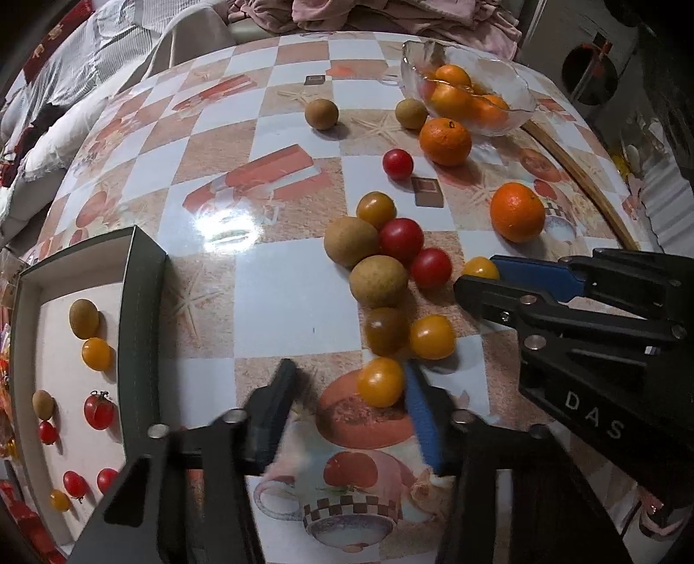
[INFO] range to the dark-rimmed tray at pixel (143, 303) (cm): 11.6
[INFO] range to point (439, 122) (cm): 14.2
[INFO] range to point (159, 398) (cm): 11.6
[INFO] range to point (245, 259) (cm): 14.1
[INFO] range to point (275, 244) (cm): 14.4
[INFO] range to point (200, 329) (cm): 12.8
